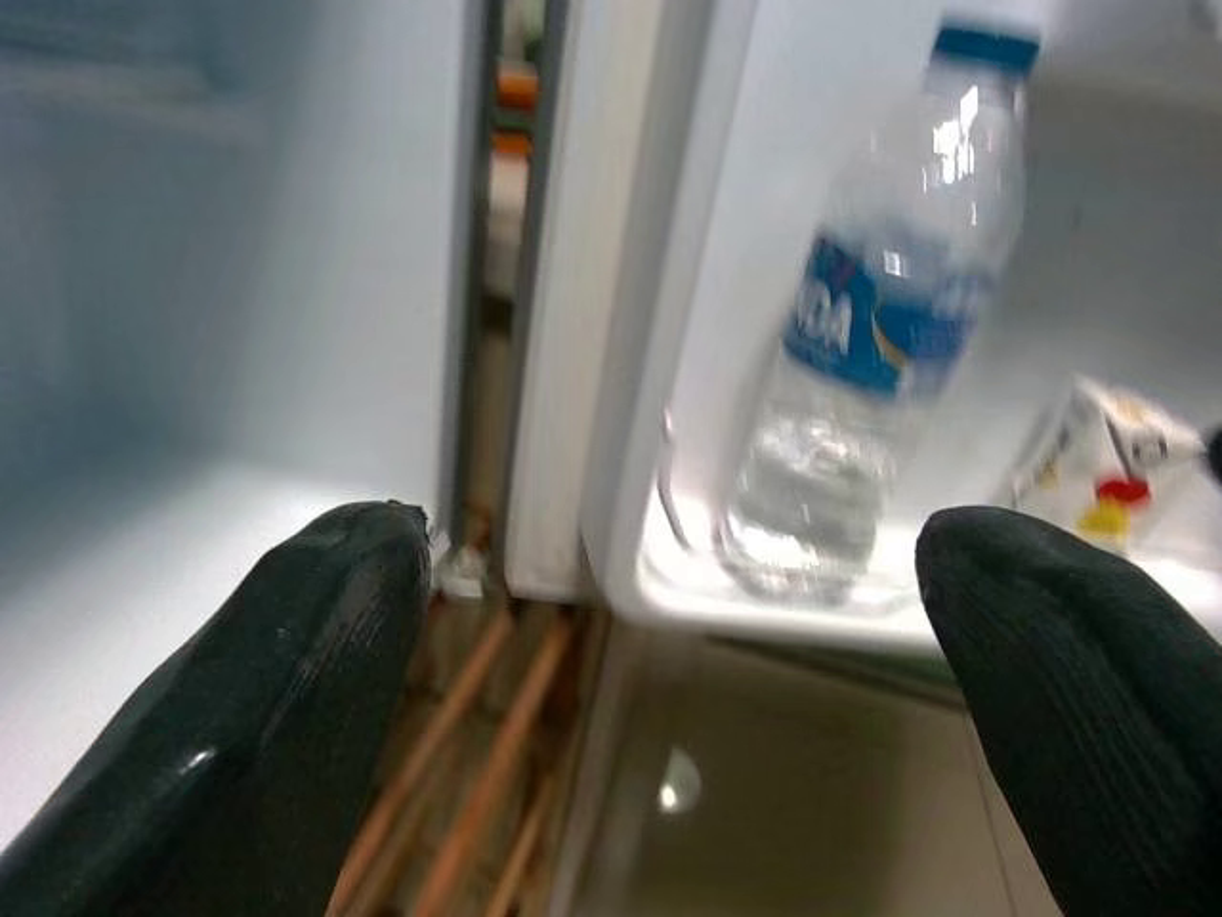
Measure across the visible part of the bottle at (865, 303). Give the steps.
Actual size ≈ 5.9 cm
Opposite edges: (802, 275), (963, 346)
Size in pixels = sqrt((963 - 802)^2 + (346 - 275)^2) = 176 px
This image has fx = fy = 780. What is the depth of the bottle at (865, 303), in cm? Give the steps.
Depth = focal length * actual size / size in pixels = 780 * 5.9 / 176 = 26.1 cm
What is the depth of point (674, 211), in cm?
25.2
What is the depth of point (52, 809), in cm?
5.4
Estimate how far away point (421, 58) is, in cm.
27.8
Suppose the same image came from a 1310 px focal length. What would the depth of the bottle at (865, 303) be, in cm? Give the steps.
Depth = focal length * actual size / size in pixels = 1310 * 5.9 / 176 = 43.9 cm
